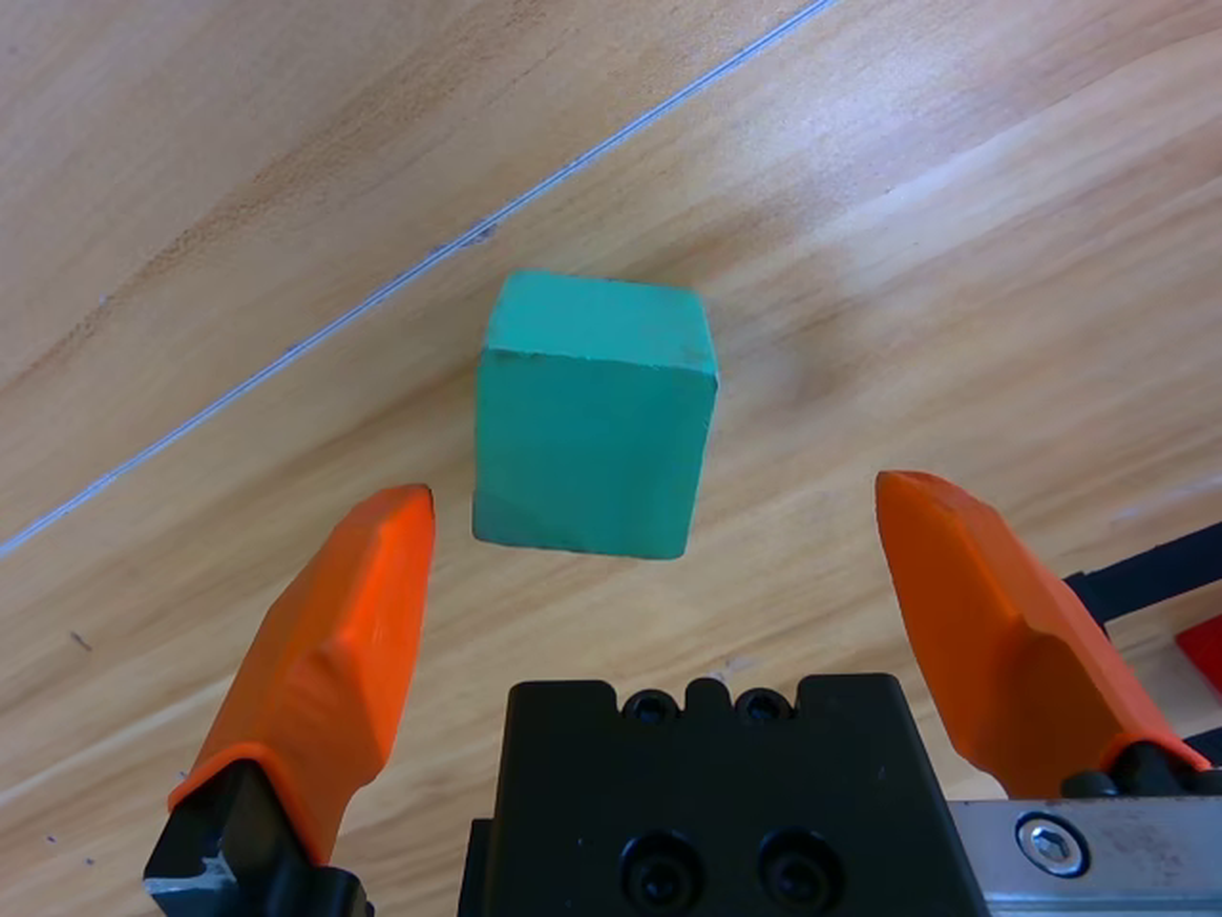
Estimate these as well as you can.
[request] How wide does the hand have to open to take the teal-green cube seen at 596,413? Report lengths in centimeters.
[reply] Roughly 4 cm.
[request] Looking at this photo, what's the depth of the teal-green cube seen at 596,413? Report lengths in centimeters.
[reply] Roughly 13 cm.
